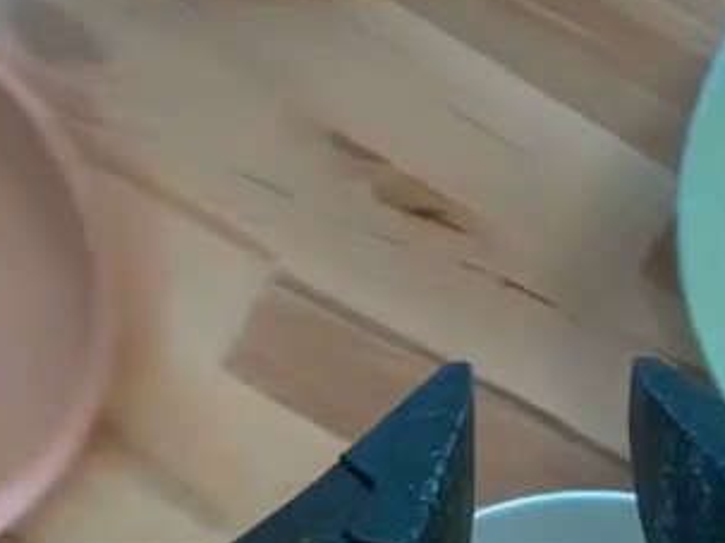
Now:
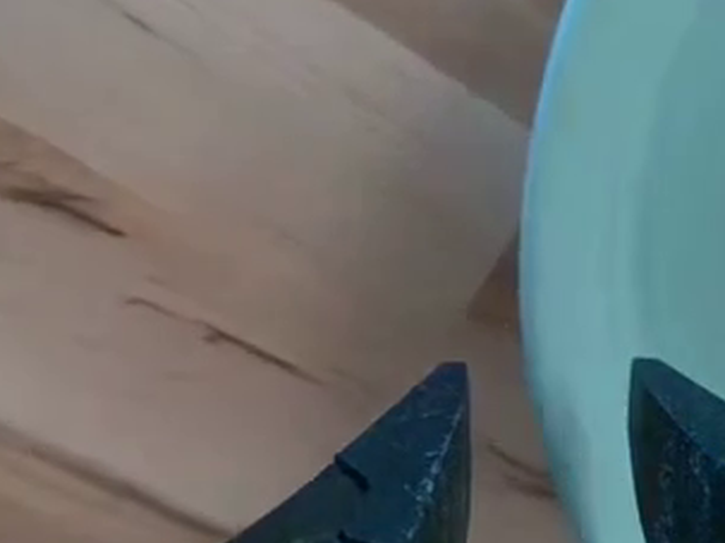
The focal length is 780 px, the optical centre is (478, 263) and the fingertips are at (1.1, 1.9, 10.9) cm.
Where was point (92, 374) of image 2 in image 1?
[444, 305]
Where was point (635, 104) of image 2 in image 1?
out of view
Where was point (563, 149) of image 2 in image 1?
[693, 187]
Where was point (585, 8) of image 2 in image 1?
[706, 113]
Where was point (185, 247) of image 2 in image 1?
[494, 236]
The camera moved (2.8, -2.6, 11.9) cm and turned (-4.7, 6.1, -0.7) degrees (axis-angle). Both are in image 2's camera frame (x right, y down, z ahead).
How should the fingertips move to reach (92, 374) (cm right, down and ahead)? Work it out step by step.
Match in image 1: (444, 305)
Lens distortion: small
Corrected for the turn = (444, 305) rotated by (4.7, -6.1, 0.7) degrees = (360, 240)
Parallax in x = 360 - 92 = 268 px
Pixels from centre = 360 - 478 = -118 px
Depth = (focal length * move right - pixels from centre * move ahead) / parallax = (780 * 2.8 - (-118) * 11.9) / 268 = (2184 - (-1404.2)) / 268 = 3588.2 / 268 = 13.4 cm
Right of the camera = (x - centre x) * depth / focal length = (92 - 478) * 13.4 / 780 = -6.6 cm
Down from the camera = (y - centre y) * depth / focal length = (374 - 263) * 13.4 / 780 = 1.9 cm
Offset = (right, down, depth) - fingertips = (-6.6, 1.9, 13.4) - (1.1, 1.9, 10.9) = (-7.7, 0.0, 2.5) cm
Between the fingers? no
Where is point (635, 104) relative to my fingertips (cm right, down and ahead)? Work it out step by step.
Match in image 1: out of view, so can't triangulate
Depth by eye ≈ 11.8 cm
Right of the camera = (x - centre x) * depth / focal length = (635 - 478) * 11.8 / 780 = 2.4 cm
Down from the camera = (y - centre y) * depth / focal length = (104 - 263) * 11.8 / 780 = -2.4 cm
Offset = (right, down, depth) - fingertips = (2.4, -2.4, 11.8) - (1.1, 1.9, 10.9) = (1.3, -4.3, 0.9) cm
Between the fingers? no
